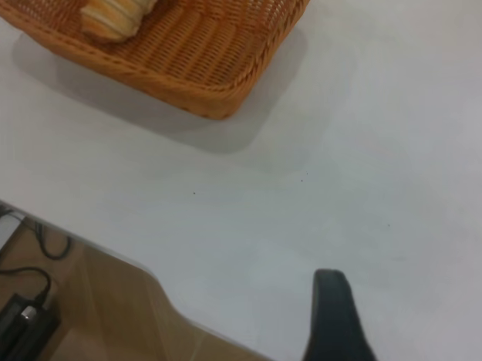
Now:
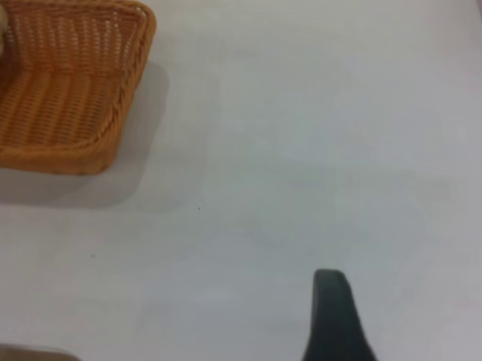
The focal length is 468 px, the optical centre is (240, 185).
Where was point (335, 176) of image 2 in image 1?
[451, 189]
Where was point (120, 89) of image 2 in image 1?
[266, 44]
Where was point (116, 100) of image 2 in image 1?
[259, 55]
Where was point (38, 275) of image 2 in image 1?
[143, 196]
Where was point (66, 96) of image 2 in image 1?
[209, 40]
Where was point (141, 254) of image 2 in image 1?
[237, 206]
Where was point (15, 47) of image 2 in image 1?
out of view
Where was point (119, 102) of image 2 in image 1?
[261, 57]
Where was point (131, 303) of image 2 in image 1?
[217, 247]
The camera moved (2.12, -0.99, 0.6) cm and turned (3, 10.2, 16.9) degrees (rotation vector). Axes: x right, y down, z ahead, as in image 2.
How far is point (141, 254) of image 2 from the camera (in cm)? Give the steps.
Same point in image 1: (237, 206)
Lens distortion: small
With the camera's turn undone = (237, 206) rotated by (-3, -10.2, -16.9) degrees = (164, 243)
Disparity in x = 164 − 141 = 23 px
Pixels from centre = 164 − 240 = -76 px
Depth = (focal length × move right − pixels from centre × move ahead) / disparity = (468 × 2.12 − (-76) × 0.6) / 23 = (992.16 − (-45.6)) / 23 = 1037.76 / 23 = 45.1 cm
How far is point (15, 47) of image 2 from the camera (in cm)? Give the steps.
Same point in image 1: out of view, so can't triangulate
Estimated depth ≈ 54.9 cm
